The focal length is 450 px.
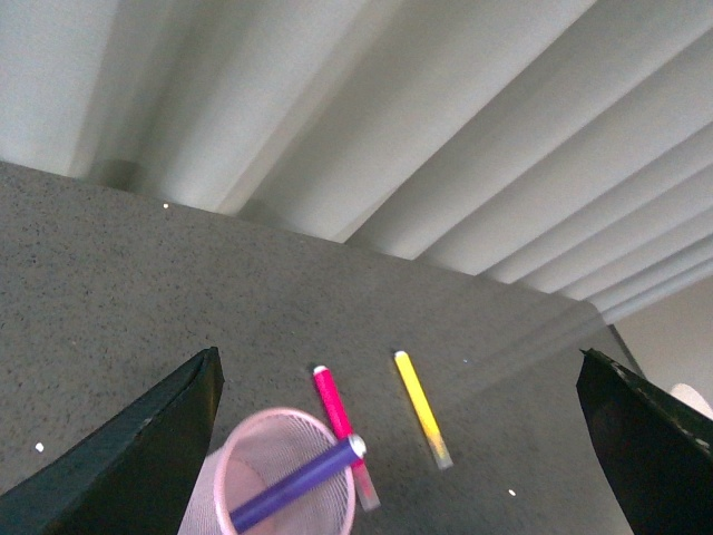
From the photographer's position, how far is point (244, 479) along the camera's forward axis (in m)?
0.31

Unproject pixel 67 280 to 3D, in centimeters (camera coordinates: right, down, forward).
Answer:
(-21.9, 0.5, 33.4)

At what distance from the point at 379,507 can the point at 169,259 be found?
0.29 m

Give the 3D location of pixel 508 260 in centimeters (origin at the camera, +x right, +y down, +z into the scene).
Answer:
(27.0, -2.4, 78.6)

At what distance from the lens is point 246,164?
42.1 cm

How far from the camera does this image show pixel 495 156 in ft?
1.74

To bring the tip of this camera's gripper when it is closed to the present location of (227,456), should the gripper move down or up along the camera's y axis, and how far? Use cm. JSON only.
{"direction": "down", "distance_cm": 7.7}

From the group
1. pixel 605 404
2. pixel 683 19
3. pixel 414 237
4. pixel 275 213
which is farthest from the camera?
pixel 414 237

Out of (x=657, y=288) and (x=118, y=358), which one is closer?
(x=118, y=358)

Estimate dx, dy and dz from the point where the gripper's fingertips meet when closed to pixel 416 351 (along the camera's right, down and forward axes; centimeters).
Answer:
(6.6, 7.6, 45.5)

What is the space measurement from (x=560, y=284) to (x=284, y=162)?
669mm

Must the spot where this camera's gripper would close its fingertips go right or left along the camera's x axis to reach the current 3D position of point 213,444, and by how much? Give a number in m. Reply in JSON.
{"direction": "left", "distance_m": 0.117}

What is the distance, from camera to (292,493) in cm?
27.0

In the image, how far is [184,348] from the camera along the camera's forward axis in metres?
0.36

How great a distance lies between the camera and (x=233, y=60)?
35.8cm

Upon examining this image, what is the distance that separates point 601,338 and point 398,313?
655 mm

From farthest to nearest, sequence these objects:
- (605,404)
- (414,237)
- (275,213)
(414,237) > (275,213) > (605,404)

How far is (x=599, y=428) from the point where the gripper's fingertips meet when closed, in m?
0.04

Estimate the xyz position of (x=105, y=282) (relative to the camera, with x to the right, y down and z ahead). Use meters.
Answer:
(-0.200, 0.007, 0.352)

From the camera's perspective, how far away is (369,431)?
1.442 feet

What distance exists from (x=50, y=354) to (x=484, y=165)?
477 mm

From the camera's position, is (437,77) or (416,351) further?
(416,351)

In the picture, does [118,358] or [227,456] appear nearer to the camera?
[227,456]

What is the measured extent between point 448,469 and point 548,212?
1.266 ft

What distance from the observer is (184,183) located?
44.3 cm

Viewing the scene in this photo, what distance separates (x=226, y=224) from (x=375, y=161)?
0.17m

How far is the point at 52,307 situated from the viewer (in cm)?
31.7
